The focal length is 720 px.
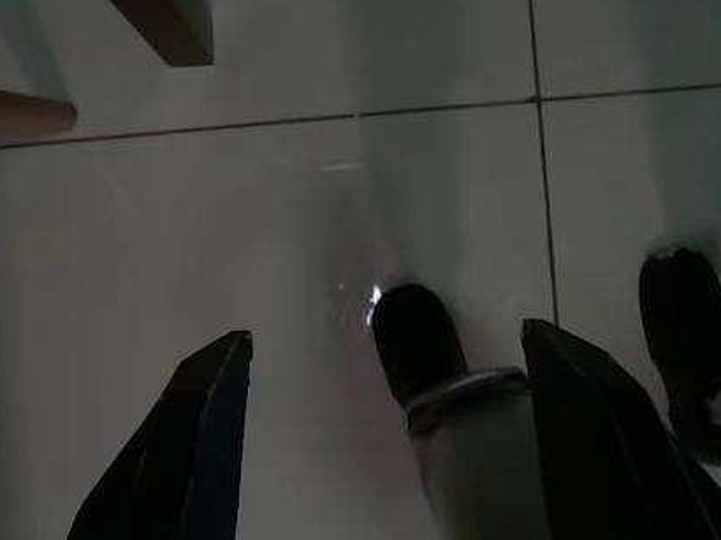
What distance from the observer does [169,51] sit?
0.567 metres

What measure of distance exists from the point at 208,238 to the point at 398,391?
21.0cm

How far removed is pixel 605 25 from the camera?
2.071ft

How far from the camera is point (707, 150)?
2.114ft

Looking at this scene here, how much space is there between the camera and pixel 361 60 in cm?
62.0

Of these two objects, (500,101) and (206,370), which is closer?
(206,370)

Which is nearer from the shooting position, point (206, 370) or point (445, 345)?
point (206, 370)

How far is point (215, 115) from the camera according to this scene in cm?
61.5

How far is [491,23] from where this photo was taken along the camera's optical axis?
0.625 m

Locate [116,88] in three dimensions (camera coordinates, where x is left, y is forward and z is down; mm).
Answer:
(208, 605, -155)

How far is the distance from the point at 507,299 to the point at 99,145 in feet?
1.242

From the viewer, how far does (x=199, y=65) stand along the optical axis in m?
0.610

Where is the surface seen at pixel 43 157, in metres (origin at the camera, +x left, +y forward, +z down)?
(0.272, 0.607, -0.097)

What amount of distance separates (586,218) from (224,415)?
0.595m

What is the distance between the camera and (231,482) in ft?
0.300

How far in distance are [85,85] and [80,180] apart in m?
0.081

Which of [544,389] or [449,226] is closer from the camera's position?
[544,389]

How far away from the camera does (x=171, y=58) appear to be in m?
0.588

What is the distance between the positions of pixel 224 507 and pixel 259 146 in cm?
55.4

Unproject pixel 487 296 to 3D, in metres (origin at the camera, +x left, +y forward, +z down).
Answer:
(-0.111, 0.638, 0.022)

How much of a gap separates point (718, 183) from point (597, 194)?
109 mm
